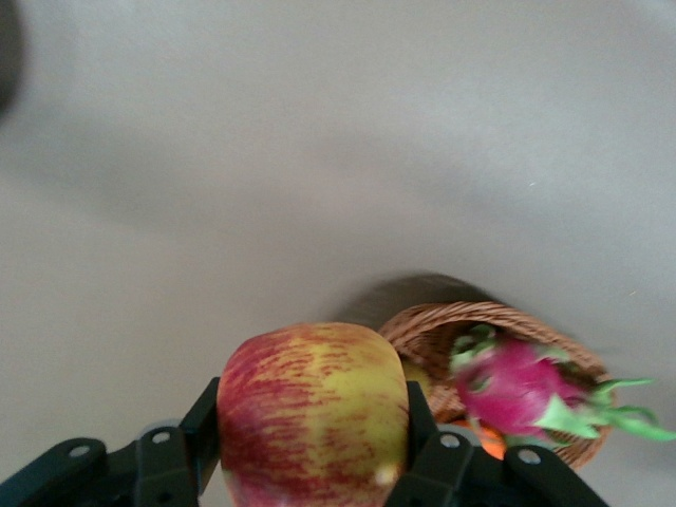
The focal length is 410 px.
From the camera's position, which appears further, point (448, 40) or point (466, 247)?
point (466, 247)

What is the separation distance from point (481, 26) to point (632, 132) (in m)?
0.195

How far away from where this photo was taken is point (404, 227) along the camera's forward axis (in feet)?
1.391

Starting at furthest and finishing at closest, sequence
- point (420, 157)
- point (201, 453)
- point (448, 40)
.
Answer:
point (420, 157) > point (448, 40) > point (201, 453)

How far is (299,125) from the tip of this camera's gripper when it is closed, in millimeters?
277

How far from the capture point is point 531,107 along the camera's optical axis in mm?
388

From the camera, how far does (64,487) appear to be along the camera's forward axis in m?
0.093

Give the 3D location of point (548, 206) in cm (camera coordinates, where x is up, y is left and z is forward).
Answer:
(5.5, -22.0, 43.3)

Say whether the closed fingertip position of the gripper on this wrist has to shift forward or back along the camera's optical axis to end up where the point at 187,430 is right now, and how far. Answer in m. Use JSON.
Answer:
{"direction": "back", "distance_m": 0.046}

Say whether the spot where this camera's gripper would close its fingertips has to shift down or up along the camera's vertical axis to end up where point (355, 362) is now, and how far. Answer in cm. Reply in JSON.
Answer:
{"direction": "up", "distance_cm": 3.3}

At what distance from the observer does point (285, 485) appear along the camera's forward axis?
4.06 inches

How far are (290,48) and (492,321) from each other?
313 mm

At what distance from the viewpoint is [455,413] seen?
1.686 feet

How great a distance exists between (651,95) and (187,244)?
1.566 ft

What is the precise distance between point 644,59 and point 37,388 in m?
0.709

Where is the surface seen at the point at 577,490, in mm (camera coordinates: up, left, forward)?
(-53, -53, 92)

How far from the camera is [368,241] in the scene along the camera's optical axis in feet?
1.396

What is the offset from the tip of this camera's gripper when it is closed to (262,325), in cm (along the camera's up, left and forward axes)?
(-1.3, 7.7, 28.8)

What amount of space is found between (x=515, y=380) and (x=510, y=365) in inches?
0.57

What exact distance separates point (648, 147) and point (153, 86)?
0.481 metres

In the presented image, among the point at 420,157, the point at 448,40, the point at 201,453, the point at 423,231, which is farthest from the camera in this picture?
the point at 423,231

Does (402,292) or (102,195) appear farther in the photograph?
(402,292)

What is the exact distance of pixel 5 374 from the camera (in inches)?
17.29

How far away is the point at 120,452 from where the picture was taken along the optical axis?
11.2cm

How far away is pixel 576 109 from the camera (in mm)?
394

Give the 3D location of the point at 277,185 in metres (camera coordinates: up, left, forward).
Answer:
(0.069, 0.061, 0.391)

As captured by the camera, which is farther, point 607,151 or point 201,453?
point 607,151
